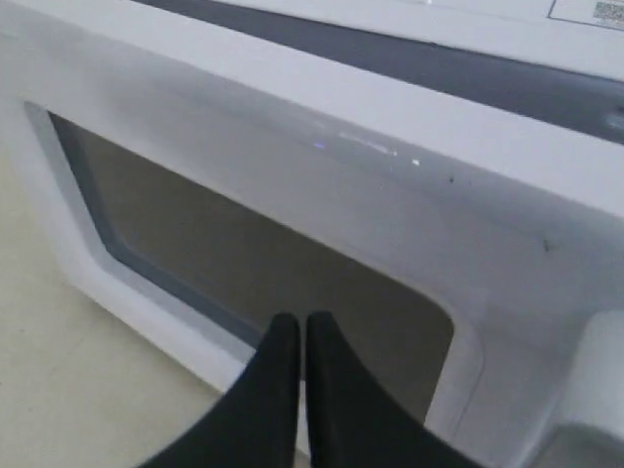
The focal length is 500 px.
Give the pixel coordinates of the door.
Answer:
(287, 145)

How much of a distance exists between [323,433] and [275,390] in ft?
0.035

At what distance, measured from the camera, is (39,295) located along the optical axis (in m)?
0.407

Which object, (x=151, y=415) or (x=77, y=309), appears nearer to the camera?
(x=151, y=415)

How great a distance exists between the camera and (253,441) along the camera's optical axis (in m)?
0.068

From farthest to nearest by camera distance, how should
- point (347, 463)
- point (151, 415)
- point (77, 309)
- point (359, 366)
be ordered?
point (77, 309) → point (151, 415) → point (359, 366) → point (347, 463)

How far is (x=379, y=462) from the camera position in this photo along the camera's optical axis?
0.063m

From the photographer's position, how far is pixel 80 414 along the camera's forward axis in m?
0.336

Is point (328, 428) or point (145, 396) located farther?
point (145, 396)

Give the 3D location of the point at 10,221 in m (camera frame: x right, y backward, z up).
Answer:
(-0.284, -0.470, 0.012)

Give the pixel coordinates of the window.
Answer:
[269, 256]

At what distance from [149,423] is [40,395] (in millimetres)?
81

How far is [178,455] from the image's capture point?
0.209 ft

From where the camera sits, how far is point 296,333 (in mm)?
105

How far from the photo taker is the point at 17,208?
0.483 meters

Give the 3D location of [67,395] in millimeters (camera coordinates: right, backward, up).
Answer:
(-167, -345, -110)

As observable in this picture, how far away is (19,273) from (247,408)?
420 mm

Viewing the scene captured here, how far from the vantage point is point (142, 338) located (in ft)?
1.236

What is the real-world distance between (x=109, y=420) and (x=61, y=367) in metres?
0.059
